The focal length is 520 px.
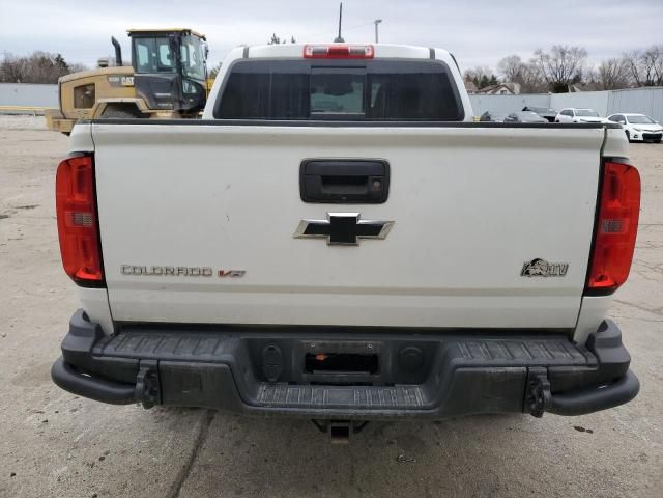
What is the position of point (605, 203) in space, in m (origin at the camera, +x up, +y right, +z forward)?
(0.19, 1.17, 2.23)

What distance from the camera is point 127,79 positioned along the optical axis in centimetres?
1515

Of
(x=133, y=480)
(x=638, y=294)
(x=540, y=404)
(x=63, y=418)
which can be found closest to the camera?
(x=540, y=404)

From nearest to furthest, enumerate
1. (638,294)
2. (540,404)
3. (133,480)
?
(540,404) → (133,480) → (638,294)

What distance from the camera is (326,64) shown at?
384 cm

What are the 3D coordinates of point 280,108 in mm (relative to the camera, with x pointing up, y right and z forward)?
(1048, -383, 3900)

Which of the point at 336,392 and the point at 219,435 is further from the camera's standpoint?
the point at 219,435

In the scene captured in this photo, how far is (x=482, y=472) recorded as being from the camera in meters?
2.92

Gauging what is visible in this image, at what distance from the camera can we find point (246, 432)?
3.26m

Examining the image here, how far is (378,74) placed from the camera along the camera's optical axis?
388 cm

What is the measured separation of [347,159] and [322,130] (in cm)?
16

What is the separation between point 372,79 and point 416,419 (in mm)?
2582

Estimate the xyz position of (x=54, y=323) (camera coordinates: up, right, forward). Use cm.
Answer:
(-68, -253, 477)

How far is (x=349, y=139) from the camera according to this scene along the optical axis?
222 cm

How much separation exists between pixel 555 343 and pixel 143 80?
14.5 metres

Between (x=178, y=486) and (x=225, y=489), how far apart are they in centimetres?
25

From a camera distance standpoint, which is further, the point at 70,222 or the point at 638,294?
the point at 638,294

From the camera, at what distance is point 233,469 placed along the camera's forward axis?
2928 mm

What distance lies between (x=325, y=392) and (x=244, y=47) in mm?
2780

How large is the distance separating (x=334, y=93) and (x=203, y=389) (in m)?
2.53

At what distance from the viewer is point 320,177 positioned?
2236 mm

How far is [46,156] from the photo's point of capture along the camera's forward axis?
18688 millimetres

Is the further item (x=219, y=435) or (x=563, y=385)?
(x=219, y=435)
